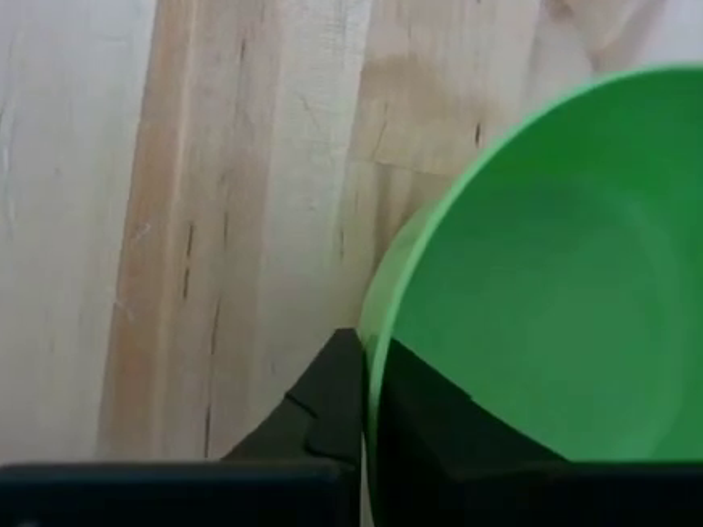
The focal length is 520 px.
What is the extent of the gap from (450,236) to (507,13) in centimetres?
6.6

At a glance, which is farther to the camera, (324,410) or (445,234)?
(445,234)

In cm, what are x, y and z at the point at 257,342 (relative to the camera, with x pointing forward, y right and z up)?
(12.8, -2.4, -2.0)

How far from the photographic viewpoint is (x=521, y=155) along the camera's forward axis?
12.3 centimetres

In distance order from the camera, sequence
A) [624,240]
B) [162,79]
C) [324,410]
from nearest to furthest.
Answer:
1. [324,410]
2. [162,79]
3. [624,240]

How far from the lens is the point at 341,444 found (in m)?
0.06

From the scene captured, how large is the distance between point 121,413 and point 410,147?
97 mm

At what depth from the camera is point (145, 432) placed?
121 mm

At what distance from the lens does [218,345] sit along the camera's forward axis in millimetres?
125

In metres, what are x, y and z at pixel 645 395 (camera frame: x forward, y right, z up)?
(0.148, 0.080, -0.036)

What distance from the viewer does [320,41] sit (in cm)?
12.6

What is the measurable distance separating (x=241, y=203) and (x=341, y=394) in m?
0.06

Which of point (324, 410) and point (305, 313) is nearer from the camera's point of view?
point (324, 410)

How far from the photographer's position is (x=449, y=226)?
128mm

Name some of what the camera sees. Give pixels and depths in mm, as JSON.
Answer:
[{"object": "green bowl", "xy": [616, 274], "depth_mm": 143}]

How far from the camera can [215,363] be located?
12.5cm

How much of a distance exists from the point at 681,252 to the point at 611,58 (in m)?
0.06

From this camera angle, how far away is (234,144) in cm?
12.1
